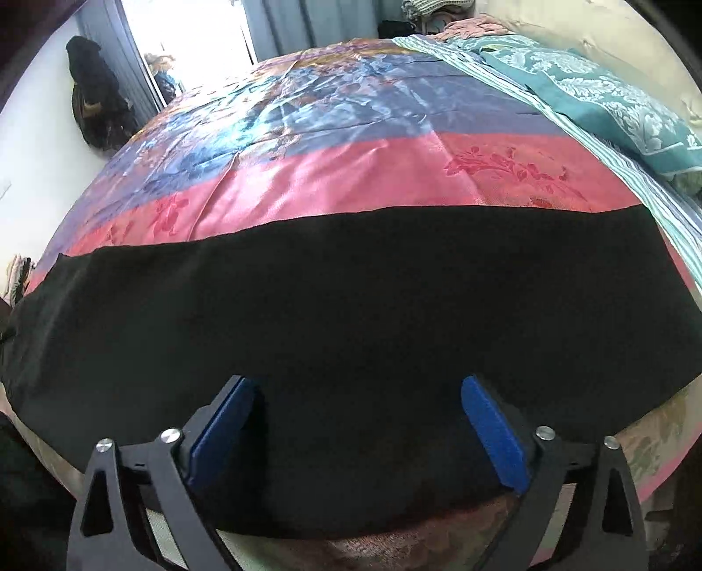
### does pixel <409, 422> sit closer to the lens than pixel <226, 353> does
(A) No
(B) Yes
(B)

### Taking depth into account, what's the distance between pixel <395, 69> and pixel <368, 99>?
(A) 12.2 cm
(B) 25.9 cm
(B)

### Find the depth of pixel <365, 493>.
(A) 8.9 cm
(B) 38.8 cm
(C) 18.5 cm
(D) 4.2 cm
(A)

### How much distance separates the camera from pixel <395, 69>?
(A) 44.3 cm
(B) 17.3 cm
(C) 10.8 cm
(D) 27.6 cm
(A)

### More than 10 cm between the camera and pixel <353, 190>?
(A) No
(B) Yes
(B)

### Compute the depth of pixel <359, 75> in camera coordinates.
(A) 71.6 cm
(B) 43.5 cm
(B)

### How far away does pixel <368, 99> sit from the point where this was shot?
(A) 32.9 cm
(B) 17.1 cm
(A)

